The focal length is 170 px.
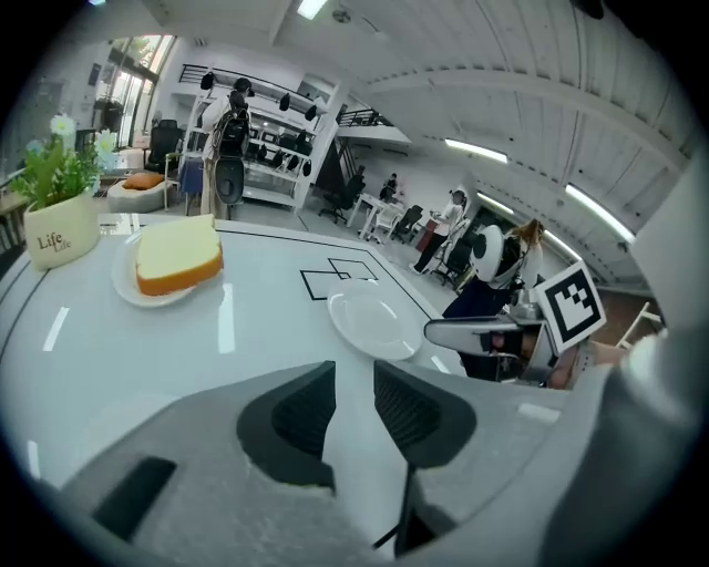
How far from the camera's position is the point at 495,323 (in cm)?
13.9

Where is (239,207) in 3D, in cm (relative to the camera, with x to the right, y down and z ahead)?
(-173.9, -108.7, 215.6)

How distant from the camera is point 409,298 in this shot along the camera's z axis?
35.0 centimetres

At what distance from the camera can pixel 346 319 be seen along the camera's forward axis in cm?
21.2

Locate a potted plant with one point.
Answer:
(60,226)

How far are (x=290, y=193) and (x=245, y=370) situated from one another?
3727mm

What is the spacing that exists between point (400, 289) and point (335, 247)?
0.594 feet

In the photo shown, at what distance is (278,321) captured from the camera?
6.72 inches

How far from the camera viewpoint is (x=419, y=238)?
474.8 cm

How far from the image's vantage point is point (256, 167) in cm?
202.4

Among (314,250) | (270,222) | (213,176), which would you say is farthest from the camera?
(270,222)

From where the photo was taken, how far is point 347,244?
1.453 ft

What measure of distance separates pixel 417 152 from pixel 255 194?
193.87 inches

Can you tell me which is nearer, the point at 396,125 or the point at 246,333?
the point at 246,333

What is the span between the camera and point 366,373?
16.4 cm

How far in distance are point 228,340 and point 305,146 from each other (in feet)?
10.422

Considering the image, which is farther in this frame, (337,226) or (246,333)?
(337,226)

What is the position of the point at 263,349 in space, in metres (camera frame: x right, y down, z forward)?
(-0.084, 0.066, 0.138)
